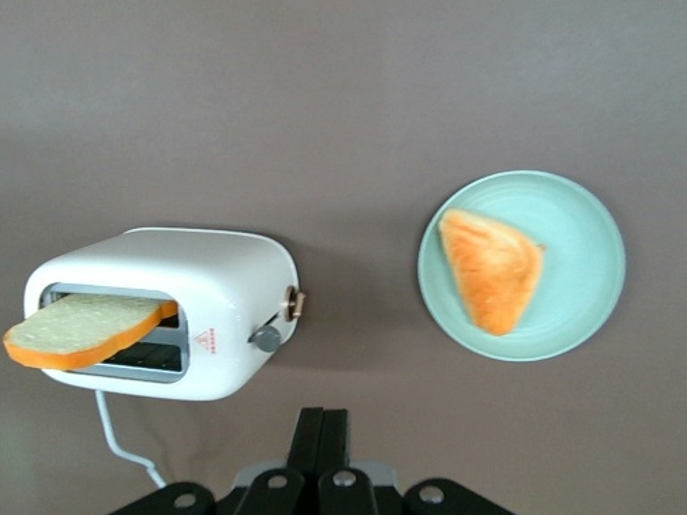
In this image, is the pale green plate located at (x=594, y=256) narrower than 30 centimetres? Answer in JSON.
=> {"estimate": true}
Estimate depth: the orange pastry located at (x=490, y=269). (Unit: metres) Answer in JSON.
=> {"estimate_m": 0.520}
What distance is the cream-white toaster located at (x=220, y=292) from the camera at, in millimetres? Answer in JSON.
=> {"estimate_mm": 447}
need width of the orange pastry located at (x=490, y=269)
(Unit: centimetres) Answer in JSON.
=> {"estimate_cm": 10.2}
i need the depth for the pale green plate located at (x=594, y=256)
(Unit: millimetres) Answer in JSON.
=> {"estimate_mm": 527}
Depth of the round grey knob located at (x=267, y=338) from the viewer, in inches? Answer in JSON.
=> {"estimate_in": 18.3}
